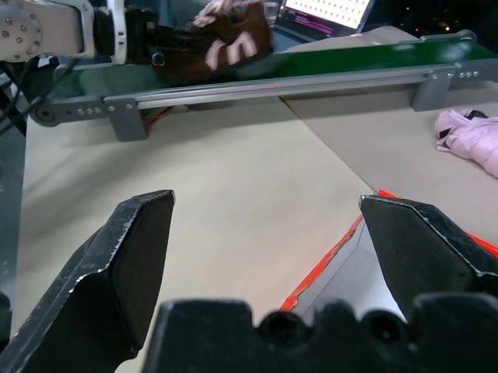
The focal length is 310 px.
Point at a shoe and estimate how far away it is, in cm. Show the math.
Pixel: (229, 36)
Edges: (164, 57), (266, 21)
Size in the image = sqrt((266 - 164)^2 + (57 - 21)^2) = 108 px
Physical size: about 13.2 cm
Distance = focal length * physical size / size in the image = 310 * 13.2 / 108 = 37.9 cm
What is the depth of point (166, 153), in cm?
43.4
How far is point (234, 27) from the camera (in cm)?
37.2
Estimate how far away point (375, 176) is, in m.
0.390
